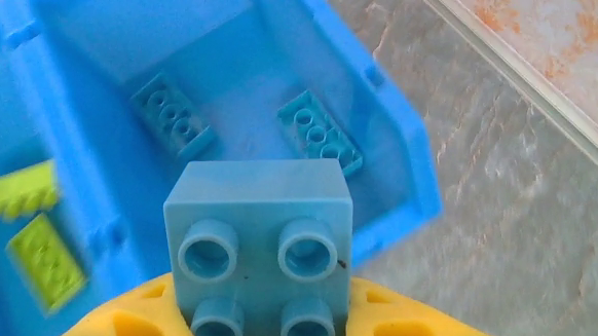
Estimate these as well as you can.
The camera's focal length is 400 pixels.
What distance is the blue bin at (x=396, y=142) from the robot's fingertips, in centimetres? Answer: 12.2 centimetres
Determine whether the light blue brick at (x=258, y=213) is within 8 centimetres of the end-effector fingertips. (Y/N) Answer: Y
